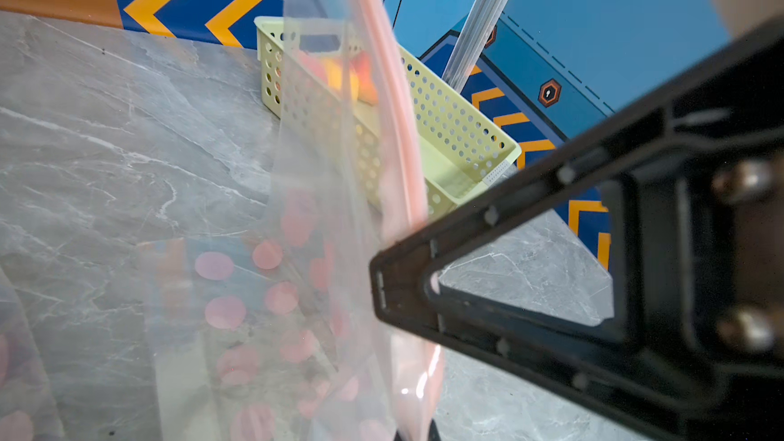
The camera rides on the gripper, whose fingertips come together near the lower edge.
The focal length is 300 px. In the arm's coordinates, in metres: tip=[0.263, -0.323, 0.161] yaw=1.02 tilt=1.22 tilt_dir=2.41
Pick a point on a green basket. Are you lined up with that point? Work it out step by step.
Green basket: at (469, 151)
Spot straight below the gripper: (420, 434)
Error right in the picture ~ 0.134 m
Error up in the picture ~ 0.401 m
Picture right, in the arm's axes = (cos(yaw), sin(yaw)) = (cos(1.02), sin(1.02)) = (0.523, 0.852)
Picture up, in the arm's axes = (-sin(yaw), cos(yaw)) = (-0.852, 0.523)
Move = error right * picture right + error up * picture up = 0.134 * (0.523, 0.852) + 0.401 * (-0.852, 0.523) = (-0.272, 0.324) m
New position = tip + move = (0.263, -0.323) + (-0.272, 0.324) = (-0.009, 0.001) m
Length of the move = sqrt((-0.272)**2 + 0.324**2) = 0.423 m
Lined up (within 0.02 m)? 0.423 >= 0.02, so no
